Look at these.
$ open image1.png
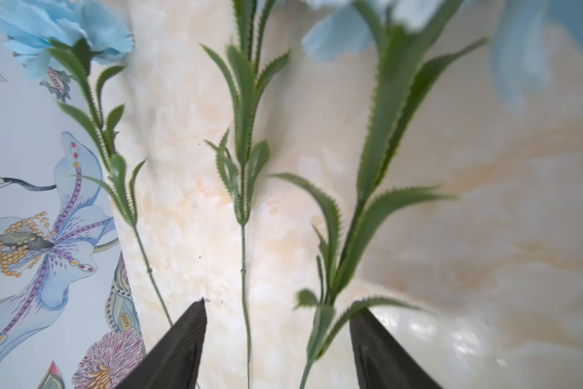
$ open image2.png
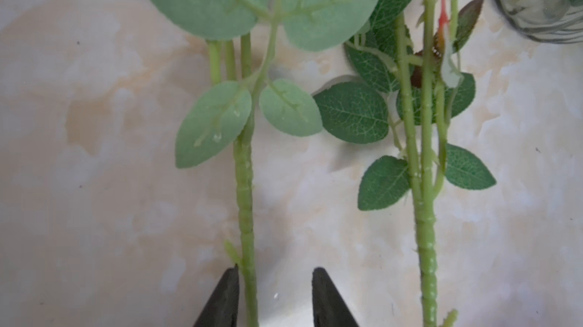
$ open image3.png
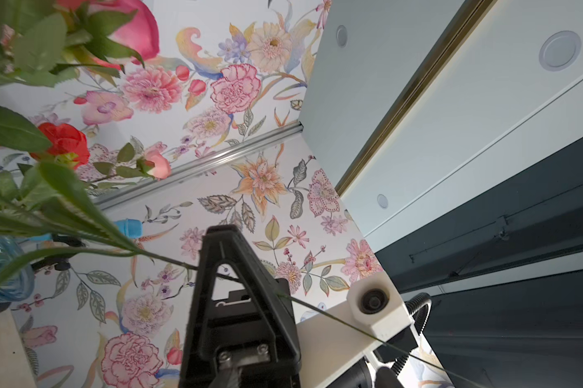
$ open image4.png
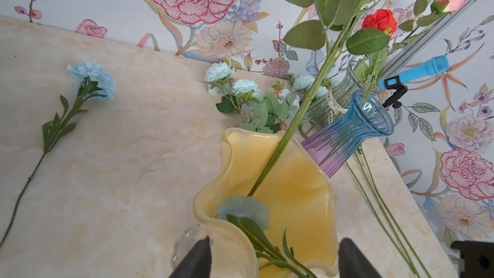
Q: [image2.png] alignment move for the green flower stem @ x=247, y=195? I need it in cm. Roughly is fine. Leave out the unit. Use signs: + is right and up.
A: -1, 2
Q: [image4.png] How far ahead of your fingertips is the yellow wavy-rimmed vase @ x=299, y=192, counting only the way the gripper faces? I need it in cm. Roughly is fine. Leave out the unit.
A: 13
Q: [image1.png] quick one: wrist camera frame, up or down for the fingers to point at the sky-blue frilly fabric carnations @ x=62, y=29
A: up
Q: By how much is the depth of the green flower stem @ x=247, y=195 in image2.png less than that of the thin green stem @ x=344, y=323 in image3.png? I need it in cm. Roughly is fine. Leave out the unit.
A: 7
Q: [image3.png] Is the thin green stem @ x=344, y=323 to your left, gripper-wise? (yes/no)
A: no
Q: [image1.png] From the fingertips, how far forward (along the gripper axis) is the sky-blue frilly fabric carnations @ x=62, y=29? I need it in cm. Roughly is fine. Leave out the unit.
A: 9
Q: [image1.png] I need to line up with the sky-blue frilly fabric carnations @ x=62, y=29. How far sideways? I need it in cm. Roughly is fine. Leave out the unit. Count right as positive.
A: -13
